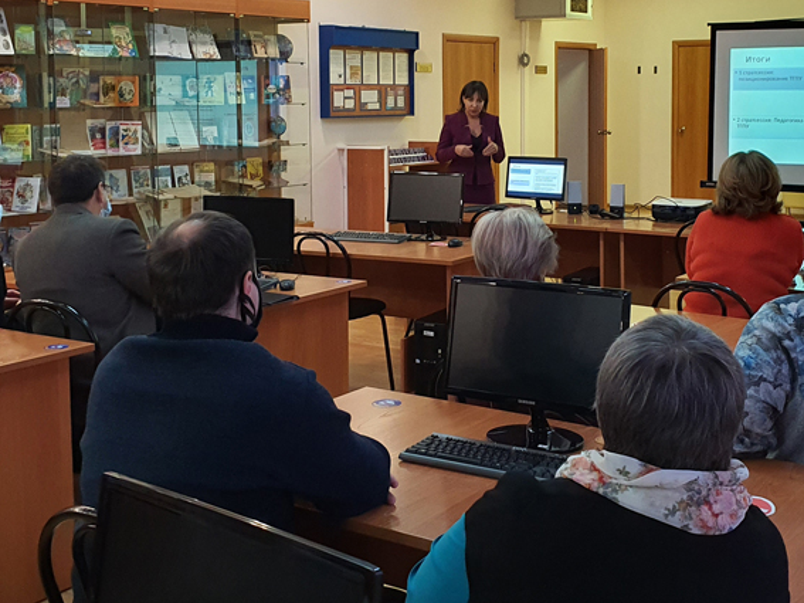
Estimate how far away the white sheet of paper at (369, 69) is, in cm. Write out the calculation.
Endpoints: (370, 50), (369, 84)
Real size ≈ 27.8 cm
Apparent size = √((370 − 369)² + (84 − 50)²) = 34 px
Focal length ≈ 1070 px
Distance = focal length × real size ÷ apparent size = 1070 × 27.8 ÷ 34 = 874.9 cm
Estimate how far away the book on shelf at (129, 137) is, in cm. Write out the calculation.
Endpoints: (130, 120), (130, 154)
Real size ≈ 20.5 cm
Apparent size = 154 − 120 = 34 px
Distance = focal length × real size ÷ apparent size = 1070 × 20.5 ÷ 34 = 645.1 cm
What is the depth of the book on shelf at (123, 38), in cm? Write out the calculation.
Endpoints: (118, 23), (127, 57)
Real size ≈ 20.8 cm
Apparent size = √((127 − 118)² + (57 − 23)²) = 35 px
Distance = focal length × real size ÷ apparent size = 1070 × 20.8 ÷ 35 = 635.9 cm
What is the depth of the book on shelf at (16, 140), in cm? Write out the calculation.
Endpoints: (21, 123), (21, 161)
Real size ≈ 20.0 cm
Apparent size = 161 − 123 = 38 px
Distance = focal length × real size ÷ apparent size = 1070 × 20.0 ÷ 38 = 563.2 cm
